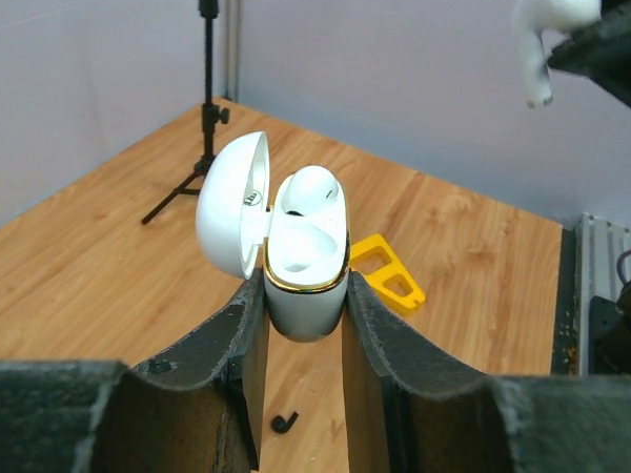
Input: Edge to edge, how wide is the white earbud seen at <311, 191>?
A: 1.0 in
B: 0.6 in
Output: B: 0.6 in
Input: From this vantage point, how far off is the white earbud seen at <311, 191>?
A: 5.1 in
B: 2.6 in
Output: A: 5.1 in
